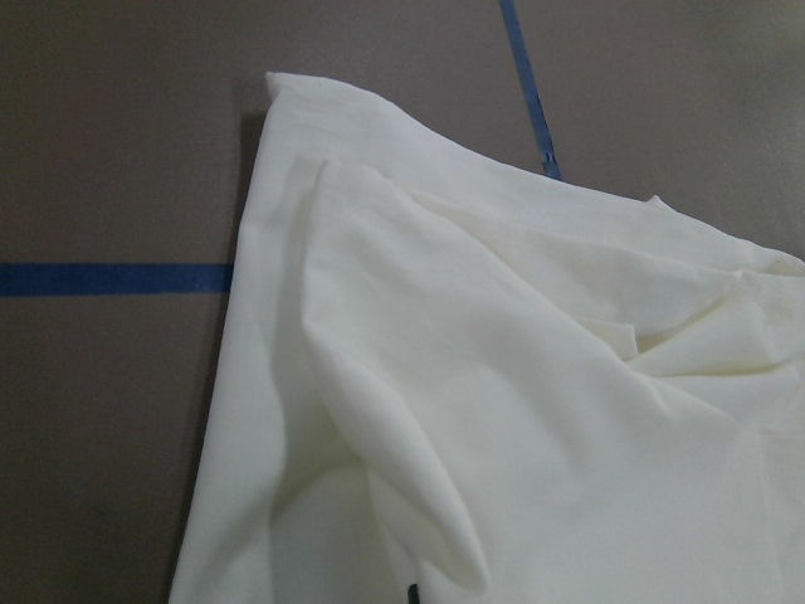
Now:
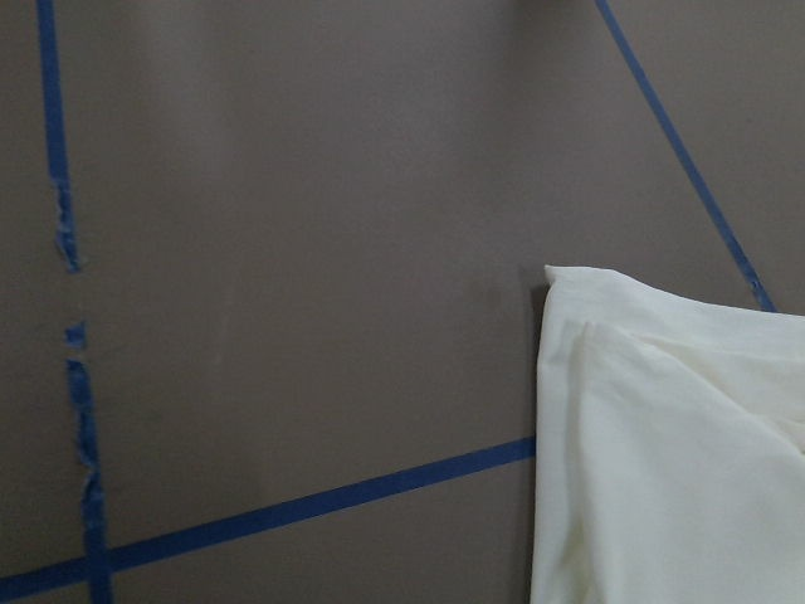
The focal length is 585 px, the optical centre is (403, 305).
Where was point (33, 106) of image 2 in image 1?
out of view
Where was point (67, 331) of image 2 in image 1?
out of view
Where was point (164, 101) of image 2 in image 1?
out of view
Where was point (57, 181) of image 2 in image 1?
out of view
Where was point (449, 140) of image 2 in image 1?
out of view
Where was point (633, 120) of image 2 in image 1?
out of view
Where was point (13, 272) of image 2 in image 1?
out of view
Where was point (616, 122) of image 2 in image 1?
out of view
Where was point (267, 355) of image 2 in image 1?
out of view
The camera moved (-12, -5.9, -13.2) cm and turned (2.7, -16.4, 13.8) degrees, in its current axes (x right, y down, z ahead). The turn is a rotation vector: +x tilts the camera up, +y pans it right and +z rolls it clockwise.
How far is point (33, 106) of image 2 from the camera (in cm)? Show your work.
Match in image 1: out of view, so can't triangulate
Estimated depth ≈ 37.1 cm
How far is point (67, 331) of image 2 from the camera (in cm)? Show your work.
Match in image 1: out of view, so can't triangulate
Estimated depth ≈ 31.6 cm
